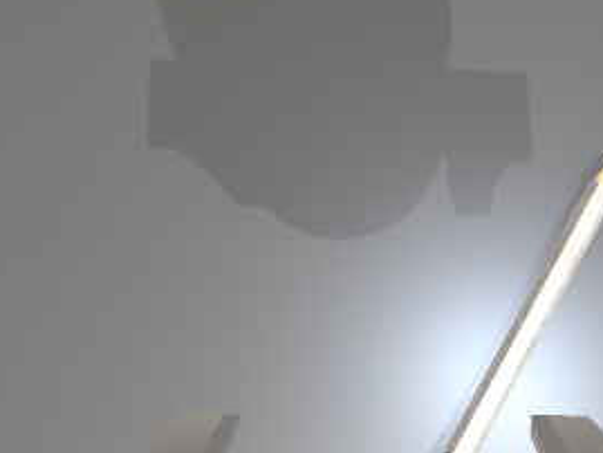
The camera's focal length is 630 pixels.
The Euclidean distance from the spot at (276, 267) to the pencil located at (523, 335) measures 68mm.
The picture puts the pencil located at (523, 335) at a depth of 153mm.
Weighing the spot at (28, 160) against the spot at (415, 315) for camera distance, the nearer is the spot at (415, 315).
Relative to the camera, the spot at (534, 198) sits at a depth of 165mm.
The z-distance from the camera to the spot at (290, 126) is 182mm.
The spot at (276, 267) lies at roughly 175mm from the camera.
